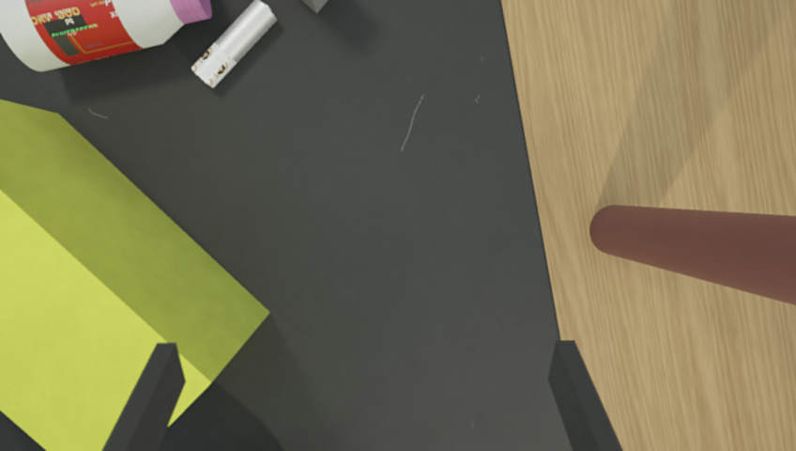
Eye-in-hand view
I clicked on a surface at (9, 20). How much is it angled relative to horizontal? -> approximately 13 deg
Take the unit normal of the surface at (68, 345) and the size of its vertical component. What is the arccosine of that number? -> approximately 0 deg
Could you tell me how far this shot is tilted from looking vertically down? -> approximately 5 deg
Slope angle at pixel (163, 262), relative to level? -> approximately 90 deg
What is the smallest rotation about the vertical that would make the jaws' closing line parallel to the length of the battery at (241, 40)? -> approximately 46 deg
